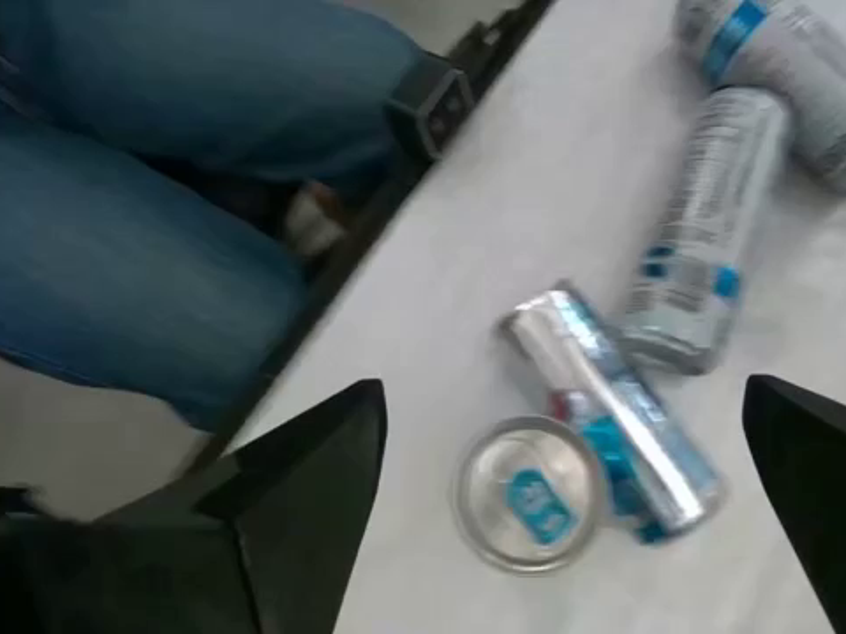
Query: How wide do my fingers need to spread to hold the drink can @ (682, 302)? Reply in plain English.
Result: Just about 4.5 centimeters.
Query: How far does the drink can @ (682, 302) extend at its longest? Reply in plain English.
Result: Probably 16.3 centimeters.
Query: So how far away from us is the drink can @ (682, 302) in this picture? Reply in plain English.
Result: Estimated at 28.7 centimeters.
